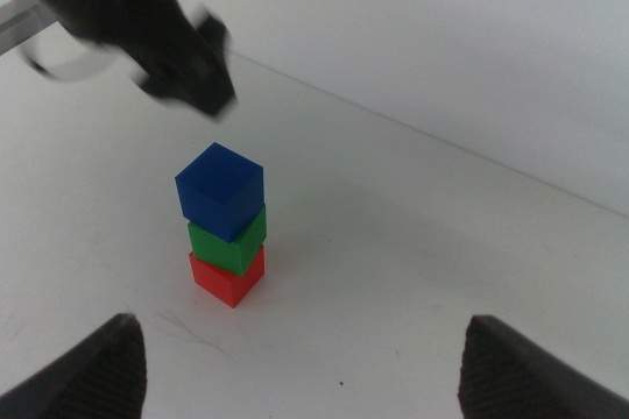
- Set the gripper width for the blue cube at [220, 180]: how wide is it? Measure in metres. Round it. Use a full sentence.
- The blue cube at [220, 180] is approximately 0.07 m in width.
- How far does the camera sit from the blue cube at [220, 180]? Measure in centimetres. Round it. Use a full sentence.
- From the viewpoint of this photo, the blue cube at [220, 180] is 40 cm away.
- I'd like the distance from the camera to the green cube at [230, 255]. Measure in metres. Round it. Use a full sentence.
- In camera coordinates, the green cube at [230, 255] has a depth of 0.45 m.
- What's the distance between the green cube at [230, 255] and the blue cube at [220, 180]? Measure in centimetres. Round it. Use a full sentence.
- The distance from the green cube at [230, 255] to the blue cube at [220, 180] is 7 cm.
